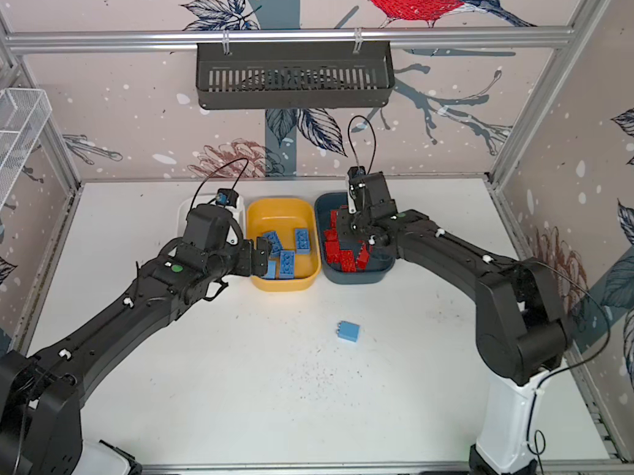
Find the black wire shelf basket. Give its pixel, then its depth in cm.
(260, 76), 108.1 cm
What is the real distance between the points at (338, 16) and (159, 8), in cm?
37.5
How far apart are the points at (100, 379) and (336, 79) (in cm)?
86.0
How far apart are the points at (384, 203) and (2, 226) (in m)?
0.801
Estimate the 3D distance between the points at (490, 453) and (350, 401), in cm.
26.5
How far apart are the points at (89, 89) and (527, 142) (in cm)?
110.1
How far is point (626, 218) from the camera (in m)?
0.811
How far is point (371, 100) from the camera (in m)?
0.938
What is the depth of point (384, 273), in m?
0.996
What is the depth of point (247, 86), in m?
1.077
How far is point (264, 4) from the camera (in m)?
0.932
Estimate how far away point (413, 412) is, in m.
0.840
